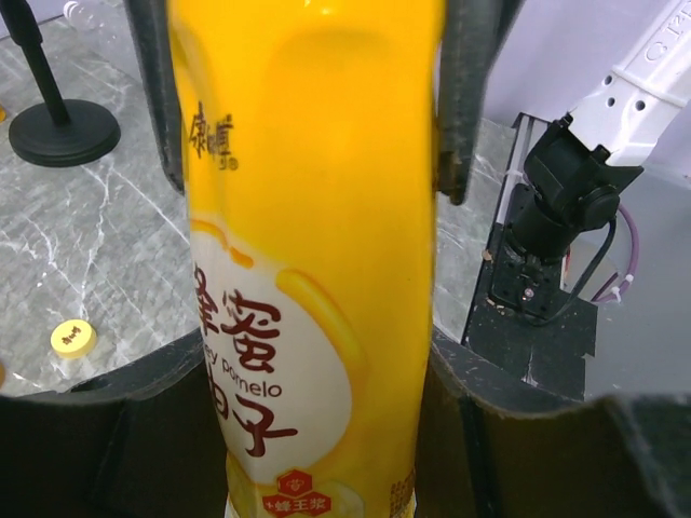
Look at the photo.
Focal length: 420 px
Input: Is the distance from the camera to the small round yellow cap at [71, 340] greater than the distance to pixel [477, 502]?
Output: yes
Input: Which one is more distant from the lens: pixel [220, 273] or pixel [194, 355]?
Output: pixel [194, 355]
Input: Which sits closer to the camera, pixel [586, 119] or pixel [383, 295], in this frame?
Output: pixel [383, 295]
